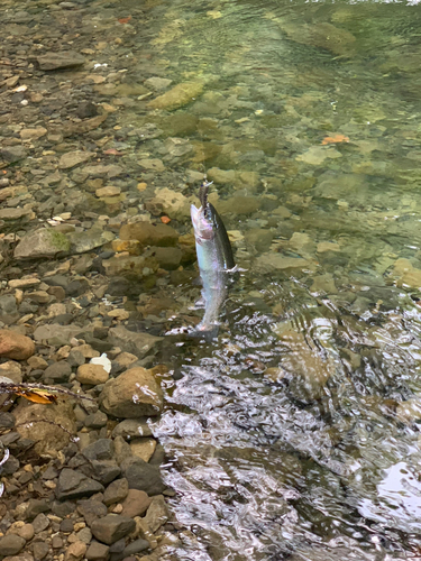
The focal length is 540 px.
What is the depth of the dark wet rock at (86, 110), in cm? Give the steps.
Opposite edges: (75, 112), (97, 112)
Physical size ≈ 25.7 cm
Size in the image = 97 − 75 = 22 px
Depth = focal length × physical size ÷ size in the image = 540 × 25.7 ÷ 22 = 630.8 cm
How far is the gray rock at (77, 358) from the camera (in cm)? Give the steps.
Opposite edges: (67, 358), (85, 358)
Physical size ≈ 11.5 cm
Size in the image = 85 − 67 = 18 px
Depth = focal length × physical size ÷ size in the image = 540 × 11.5 ÷ 18 = 345.0 cm
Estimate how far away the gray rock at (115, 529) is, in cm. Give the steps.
Opposite edges: (90, 528), (134, 528)
Physical size ≈ 20.2 cm
Size in the image = 134 − 90 = 44 px
Depth = focal length × physical size ÷ size in the image = 540 × 20.2 ÷ 44 = 247.9 cm
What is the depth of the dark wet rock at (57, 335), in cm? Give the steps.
Opposite edges: (34, 330), (80, 333)
Physical size ≈ 30.6 cm
Size in the image = √((80 − 34)² + (333 − 330)²) = 46 px
Depth = focal length × physical size ÷ size in the image = 540 × 30.6 ÷ 46 = 359.2 cm
